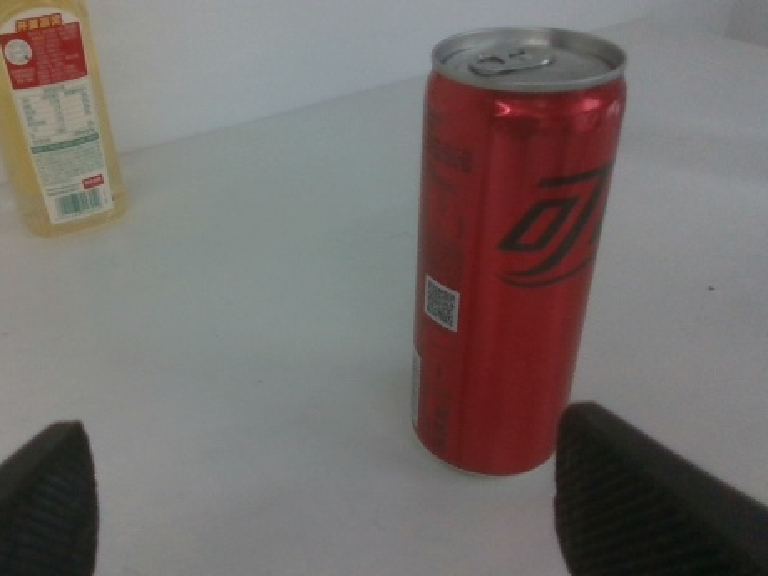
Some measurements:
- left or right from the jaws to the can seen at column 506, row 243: Right
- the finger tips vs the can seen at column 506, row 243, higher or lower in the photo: Lower
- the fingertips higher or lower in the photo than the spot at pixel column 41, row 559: Higher
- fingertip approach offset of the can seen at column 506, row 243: 10.5 cm
